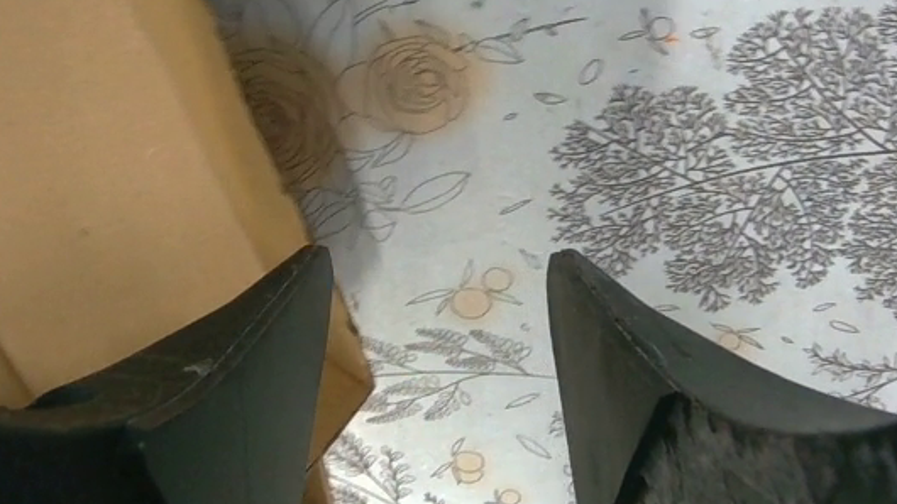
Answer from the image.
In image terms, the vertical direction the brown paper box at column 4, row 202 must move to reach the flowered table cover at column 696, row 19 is up.
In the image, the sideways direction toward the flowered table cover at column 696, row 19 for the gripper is right.
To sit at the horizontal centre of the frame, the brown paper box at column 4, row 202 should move right.
